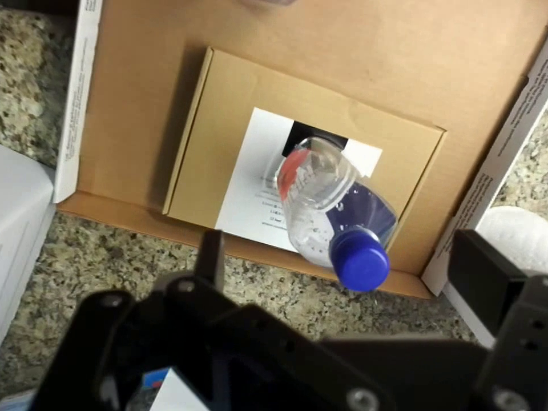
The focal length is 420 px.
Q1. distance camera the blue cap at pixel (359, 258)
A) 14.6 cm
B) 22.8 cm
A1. B

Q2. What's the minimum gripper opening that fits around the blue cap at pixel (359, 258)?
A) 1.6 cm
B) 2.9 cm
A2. B

